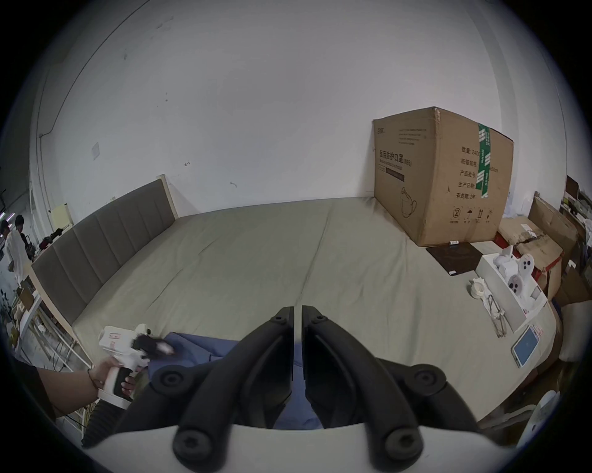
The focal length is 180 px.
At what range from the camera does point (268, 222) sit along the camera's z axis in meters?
0.868

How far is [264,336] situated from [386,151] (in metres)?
0.963

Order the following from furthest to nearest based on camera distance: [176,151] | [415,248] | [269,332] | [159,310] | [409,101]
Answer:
1. [176,151]
2. [409,101]
3. [415,248]
4. [159,310]
5. [269,332]

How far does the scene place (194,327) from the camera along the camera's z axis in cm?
36.5

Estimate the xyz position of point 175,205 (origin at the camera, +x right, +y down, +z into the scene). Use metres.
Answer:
(-0.983, -0.252, 1.197)

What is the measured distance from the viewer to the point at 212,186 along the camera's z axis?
3.645 ft

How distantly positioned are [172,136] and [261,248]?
3.655ft

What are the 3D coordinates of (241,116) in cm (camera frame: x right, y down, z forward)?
(-33.0, -73.3, 87.6)

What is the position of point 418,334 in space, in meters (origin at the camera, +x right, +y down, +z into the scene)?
(0.268, 0.214, 0.282)

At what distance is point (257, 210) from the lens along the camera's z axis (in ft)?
3.435

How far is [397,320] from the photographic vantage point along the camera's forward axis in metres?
0.328

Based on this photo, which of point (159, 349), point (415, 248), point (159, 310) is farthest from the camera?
point (415, 248)

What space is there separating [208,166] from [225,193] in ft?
0.743

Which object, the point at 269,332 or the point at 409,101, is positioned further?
the point at 409,101

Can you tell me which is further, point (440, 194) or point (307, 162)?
point (307, 162)

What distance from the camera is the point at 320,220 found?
32.02 inches

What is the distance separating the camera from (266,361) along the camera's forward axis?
6.2 cm

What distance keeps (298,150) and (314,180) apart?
210mm

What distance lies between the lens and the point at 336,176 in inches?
40.84

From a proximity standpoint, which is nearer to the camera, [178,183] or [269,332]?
[269,332]

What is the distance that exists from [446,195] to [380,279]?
14.89 inches

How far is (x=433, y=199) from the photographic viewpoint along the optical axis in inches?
18.11

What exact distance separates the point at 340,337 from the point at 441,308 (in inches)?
17.57
